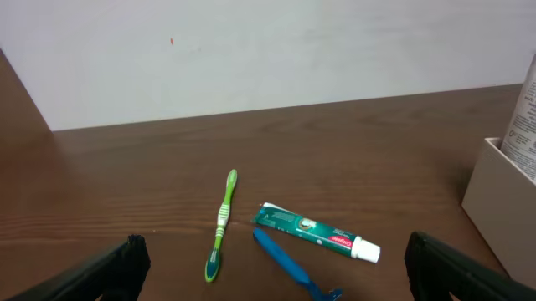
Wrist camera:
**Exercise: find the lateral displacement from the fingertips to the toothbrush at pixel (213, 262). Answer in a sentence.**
The TCP must translate sideways to align with the toothbrush at pixel (213, 262), by 0.057 metres to the left.

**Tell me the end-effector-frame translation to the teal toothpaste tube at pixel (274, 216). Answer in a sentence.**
The TCP reaches the teal toothpaste tube at pixel (274, 216) after a tool-frame translation of 0.005 metres to the right, 0.136 metres down and 0.179 metres forward.

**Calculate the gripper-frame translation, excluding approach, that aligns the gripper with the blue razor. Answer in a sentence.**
Getting the TCP in line with the blue razor takes 0.007 metres to the right and 0.138 metres down.

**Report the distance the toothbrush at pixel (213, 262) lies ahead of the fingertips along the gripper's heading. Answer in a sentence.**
The remaining forward travel before the fingers are even with the toothbrush at pixel (213, 262) is 0.125 metres.

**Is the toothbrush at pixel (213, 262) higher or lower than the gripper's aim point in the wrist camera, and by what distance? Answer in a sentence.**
Measured in the wrist cam image, the toothbrush at pixel (213, 262)'s vertical distance from the end effector's aim line is 0.150 metres down.

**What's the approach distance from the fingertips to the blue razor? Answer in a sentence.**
To be level with the blue razor, the gripper must still advance 0.129 metres.

